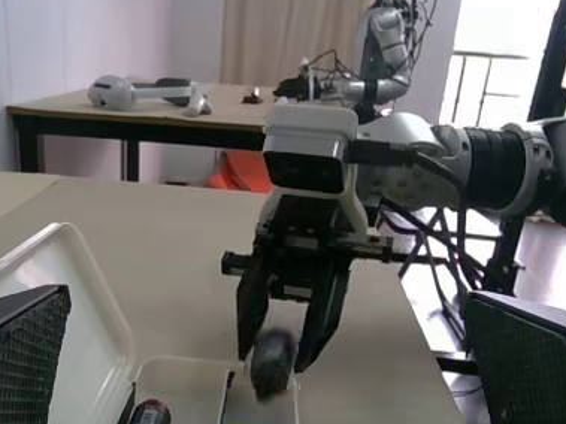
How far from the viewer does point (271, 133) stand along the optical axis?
1.030 feet

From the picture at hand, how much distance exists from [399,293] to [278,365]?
0.217 metres

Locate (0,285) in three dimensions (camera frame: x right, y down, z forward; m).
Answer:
(-0.116, 0.030, 0.230)

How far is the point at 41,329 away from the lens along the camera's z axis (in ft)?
0.280

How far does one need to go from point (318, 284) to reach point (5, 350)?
0.264 m

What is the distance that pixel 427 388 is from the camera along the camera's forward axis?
0.356m

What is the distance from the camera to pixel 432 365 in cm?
38.3

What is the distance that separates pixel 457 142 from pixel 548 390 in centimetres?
35.1

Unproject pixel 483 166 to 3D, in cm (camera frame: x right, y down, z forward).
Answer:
(13.4, -3.0, 42.0)

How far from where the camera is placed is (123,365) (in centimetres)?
31.5

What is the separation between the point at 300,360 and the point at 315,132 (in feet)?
0.385

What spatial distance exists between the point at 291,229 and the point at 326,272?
0.033 metres

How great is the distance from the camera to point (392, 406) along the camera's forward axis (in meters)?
0.332

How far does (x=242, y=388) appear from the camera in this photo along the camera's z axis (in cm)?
32.8

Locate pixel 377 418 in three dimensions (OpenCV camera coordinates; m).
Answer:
(0.051, 0.113, 0.319)

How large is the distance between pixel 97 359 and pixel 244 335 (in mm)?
82

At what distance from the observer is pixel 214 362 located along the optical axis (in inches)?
13.01

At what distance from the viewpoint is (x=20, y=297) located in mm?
88
